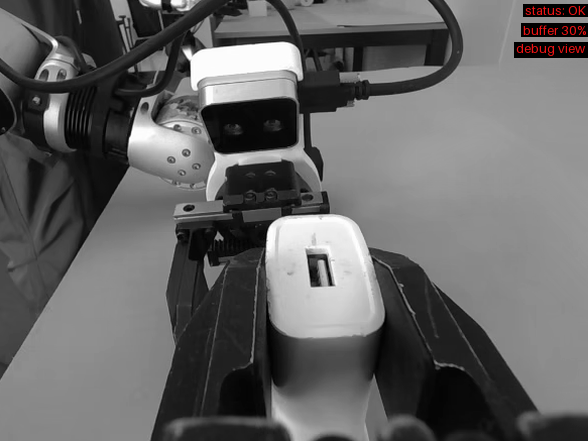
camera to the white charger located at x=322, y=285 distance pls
Approximately 81 mm.
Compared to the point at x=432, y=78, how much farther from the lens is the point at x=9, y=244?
Approximately 615 mm.
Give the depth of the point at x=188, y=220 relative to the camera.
Approximately 178 mm.
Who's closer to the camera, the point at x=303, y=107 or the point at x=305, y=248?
The point at x=305, y=248.
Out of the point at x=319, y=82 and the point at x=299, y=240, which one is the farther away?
The point at x=319, y=82.
